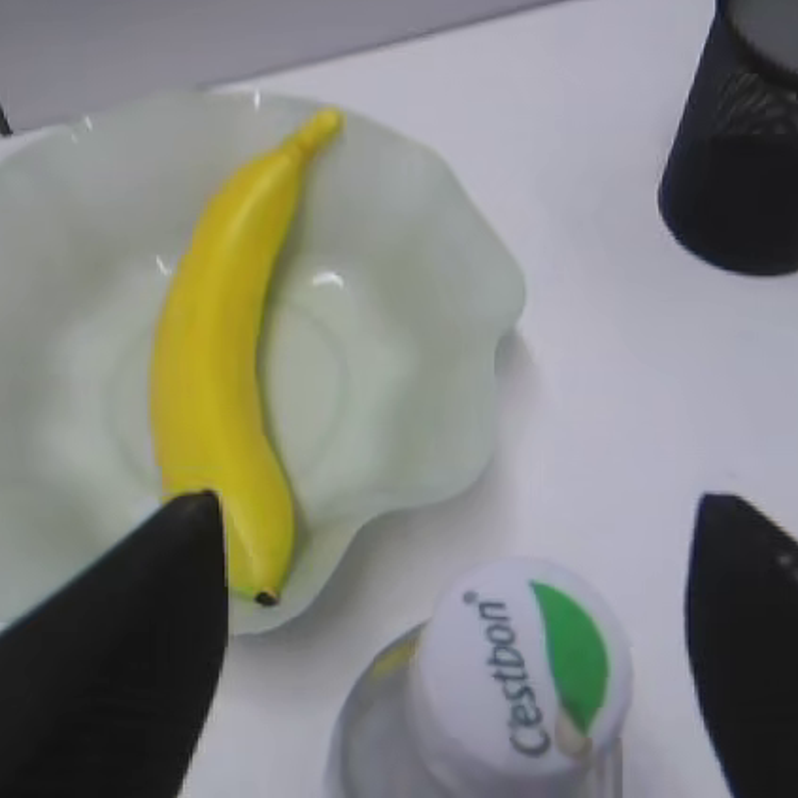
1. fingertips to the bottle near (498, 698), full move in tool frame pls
right: 0.3 inches, then down: 1.0 inches, then forward: 0.1 inches
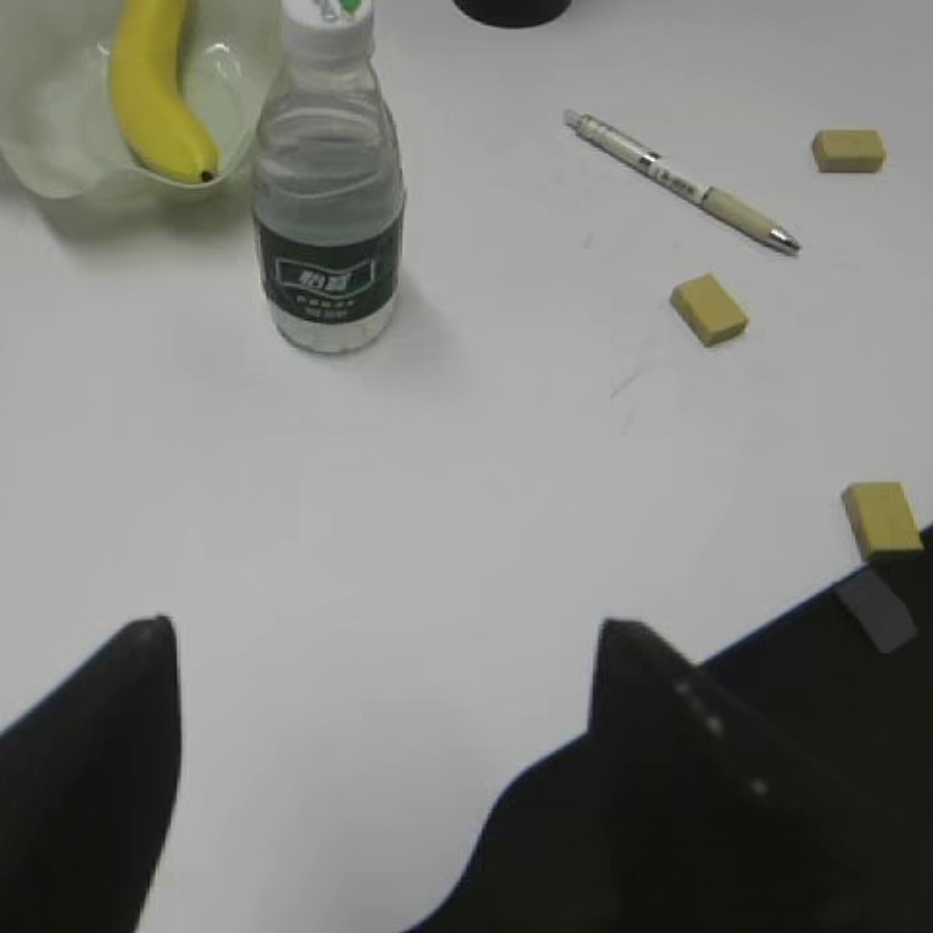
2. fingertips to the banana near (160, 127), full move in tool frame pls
left: 4.1 inches, then up: 1.7 inches, then forward: 15.3 inches
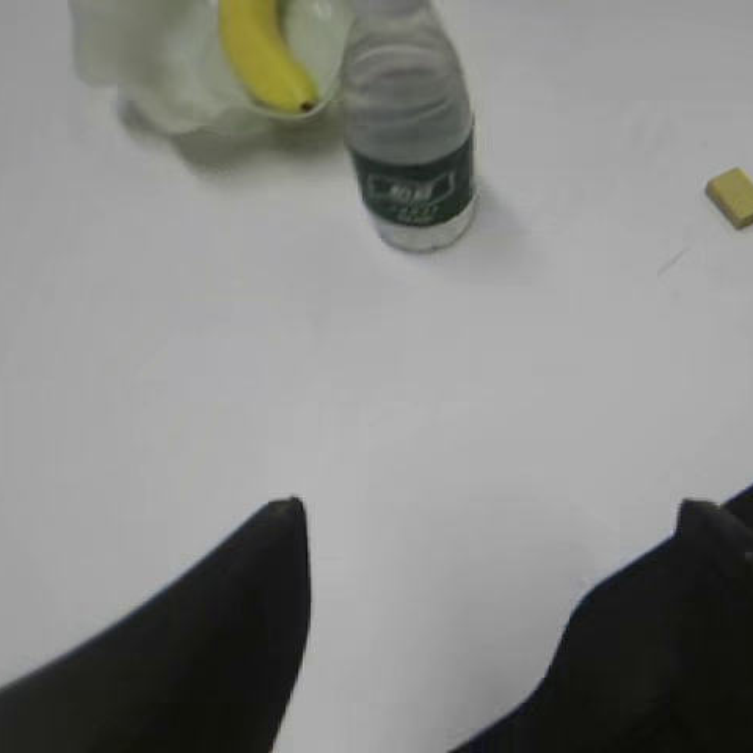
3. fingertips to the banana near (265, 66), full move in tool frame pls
left: 4.7 inches, then up: 2.5 inches, then forward: 14.6 inches
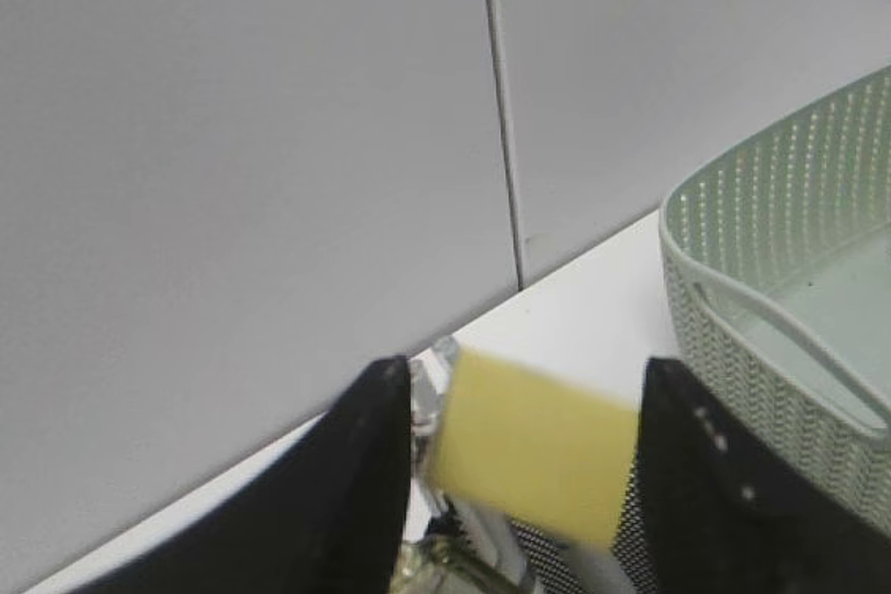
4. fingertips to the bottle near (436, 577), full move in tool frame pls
left: 0.7 inches, then down: 2.5 inches, then forward: 1.1 inches
